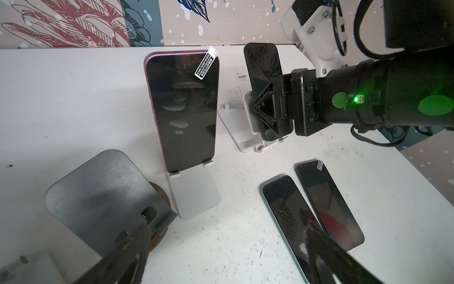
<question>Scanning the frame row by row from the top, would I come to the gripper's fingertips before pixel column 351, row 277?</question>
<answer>Yes</answer>
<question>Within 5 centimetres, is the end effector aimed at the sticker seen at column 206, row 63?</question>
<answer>No</answer>
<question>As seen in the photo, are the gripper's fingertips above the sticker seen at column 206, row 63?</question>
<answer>No</answer>
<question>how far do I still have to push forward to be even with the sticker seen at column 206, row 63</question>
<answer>About 11.0 centimetres</answer>
